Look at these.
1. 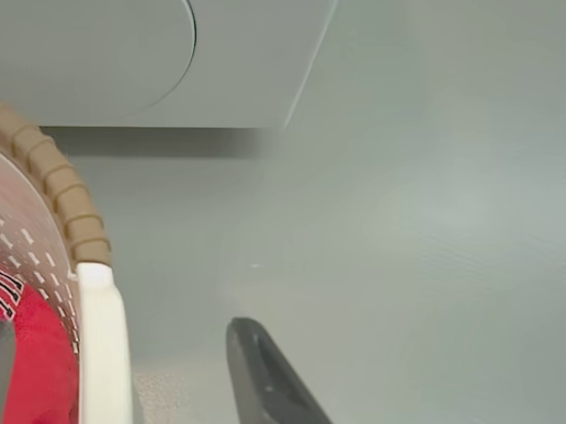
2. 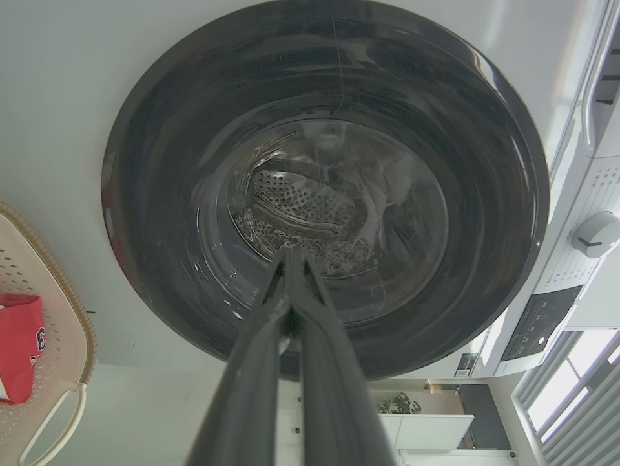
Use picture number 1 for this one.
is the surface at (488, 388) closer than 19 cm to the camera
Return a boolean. False
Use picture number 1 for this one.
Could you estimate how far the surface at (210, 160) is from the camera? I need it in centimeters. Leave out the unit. 31.0
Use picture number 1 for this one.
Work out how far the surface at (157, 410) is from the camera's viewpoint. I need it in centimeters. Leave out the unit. 23.9
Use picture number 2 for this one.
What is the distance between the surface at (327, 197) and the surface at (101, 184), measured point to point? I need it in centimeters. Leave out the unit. 24.5
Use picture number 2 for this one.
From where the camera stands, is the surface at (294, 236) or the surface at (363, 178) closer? surface at (363, 178)
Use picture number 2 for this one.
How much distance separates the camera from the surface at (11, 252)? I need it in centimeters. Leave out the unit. 33.9
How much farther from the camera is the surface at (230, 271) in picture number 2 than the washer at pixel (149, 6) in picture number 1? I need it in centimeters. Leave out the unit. 20.9
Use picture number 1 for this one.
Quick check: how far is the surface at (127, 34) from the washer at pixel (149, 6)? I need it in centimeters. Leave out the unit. 1.7
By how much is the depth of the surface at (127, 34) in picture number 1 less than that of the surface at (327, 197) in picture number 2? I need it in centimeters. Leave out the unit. 15.1
